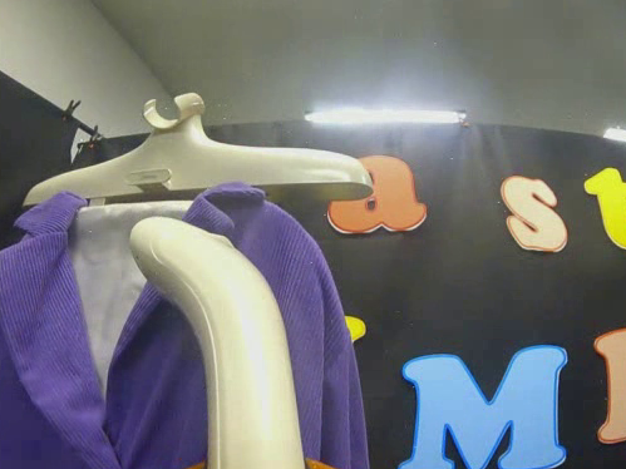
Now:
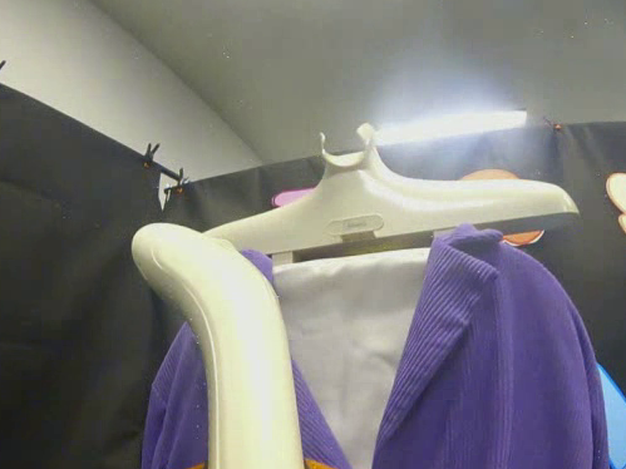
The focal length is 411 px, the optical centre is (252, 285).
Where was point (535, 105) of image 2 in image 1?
[472, 106]
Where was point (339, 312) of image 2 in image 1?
[117, 249]
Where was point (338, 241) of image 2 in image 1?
[138, 190]
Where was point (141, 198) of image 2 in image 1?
[53, 151]
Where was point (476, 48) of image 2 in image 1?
[430, 45]
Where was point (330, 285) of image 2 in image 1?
[114, 225]
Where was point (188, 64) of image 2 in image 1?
[141, 28]
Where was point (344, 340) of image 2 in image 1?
[117, 273]
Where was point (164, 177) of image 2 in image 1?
[80, 132]
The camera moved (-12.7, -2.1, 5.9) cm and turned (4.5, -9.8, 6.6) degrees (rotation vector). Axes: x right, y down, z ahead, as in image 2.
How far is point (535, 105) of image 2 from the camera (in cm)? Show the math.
Match in image 1: (472, 106)
Lens distortion: too large to triangulate
Depth by eye: about 222.4 cm
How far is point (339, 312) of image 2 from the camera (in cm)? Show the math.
Match in image 1: (117, 249)
Lens distortion: too large to triangulate
Depth by eye: about 30.6 cm
